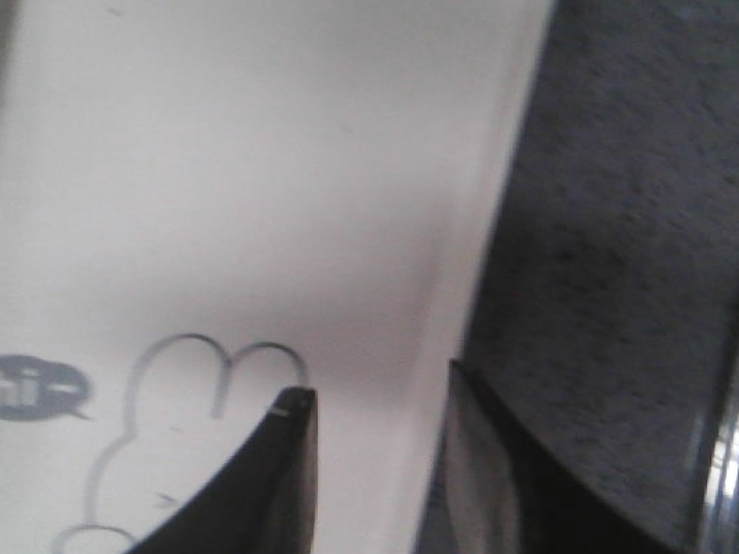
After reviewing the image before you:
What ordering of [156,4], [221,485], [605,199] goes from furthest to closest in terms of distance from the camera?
[605,199] → [156,4] → [221,485]

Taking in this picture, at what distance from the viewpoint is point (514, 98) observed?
0.663 feet

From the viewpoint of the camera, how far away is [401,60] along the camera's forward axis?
0.635ft

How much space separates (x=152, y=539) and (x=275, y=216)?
128 mm

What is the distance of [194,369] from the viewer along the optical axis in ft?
0.636

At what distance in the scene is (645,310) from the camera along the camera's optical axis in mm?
216

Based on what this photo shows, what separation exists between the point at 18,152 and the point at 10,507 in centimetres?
9.6

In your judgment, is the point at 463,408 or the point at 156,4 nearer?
the point at 463,408

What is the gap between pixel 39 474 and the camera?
19.0 cm

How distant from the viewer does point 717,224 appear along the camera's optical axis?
0.217 meters

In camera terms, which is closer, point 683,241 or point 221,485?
point 221,485

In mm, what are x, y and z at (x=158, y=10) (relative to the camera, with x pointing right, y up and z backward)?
(-57, 72, -182)

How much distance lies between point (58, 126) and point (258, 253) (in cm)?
6.2

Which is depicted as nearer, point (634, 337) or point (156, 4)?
point (156, 4)

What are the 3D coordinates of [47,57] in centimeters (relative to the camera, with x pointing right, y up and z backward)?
(-8.5, 5.8, -17.9)

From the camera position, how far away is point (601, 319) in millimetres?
214

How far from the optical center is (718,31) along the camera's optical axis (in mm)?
211

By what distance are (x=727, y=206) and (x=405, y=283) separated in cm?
10.8

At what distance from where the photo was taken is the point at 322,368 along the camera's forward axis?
19.9 centimetres

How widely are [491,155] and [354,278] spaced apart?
0.054 m

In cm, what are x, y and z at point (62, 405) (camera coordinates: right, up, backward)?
(-8.4, -3.5, -18.9)

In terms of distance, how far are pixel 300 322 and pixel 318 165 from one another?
4.6 centimetres

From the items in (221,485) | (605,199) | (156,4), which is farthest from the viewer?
(605,199)
